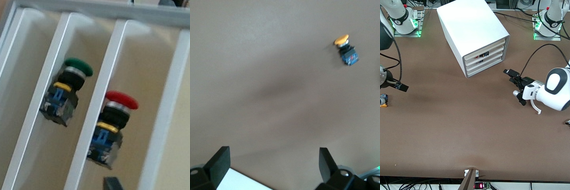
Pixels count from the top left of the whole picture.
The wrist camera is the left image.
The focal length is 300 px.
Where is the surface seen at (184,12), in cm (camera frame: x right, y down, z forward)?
(8.5, -8.1, 30.6)

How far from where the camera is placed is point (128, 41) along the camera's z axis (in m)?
0.36

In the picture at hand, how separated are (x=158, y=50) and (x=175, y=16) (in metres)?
0.07

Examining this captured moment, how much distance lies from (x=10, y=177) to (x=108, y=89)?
139 millimetres

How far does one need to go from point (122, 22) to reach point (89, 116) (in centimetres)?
10.7

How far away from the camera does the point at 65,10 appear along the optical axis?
0.35m

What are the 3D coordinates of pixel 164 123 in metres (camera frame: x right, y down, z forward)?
(0.062, 0.025, 0.294)

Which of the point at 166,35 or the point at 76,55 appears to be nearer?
the point at 166,35

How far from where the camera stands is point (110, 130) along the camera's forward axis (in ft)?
1.03

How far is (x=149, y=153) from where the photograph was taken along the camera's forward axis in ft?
0.96

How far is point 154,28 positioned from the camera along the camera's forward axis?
332 millimetres

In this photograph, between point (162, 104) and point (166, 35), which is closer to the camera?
point (162, 104)

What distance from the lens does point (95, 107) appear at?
31.3 centimetres

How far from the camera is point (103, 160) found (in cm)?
30.8

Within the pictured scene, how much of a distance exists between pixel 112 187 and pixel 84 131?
16.5 cm

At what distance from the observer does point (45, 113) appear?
1.133 ft

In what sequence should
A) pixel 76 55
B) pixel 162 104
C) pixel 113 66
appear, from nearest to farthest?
pixel 162 104, pixel 113 66, pixel 76 55

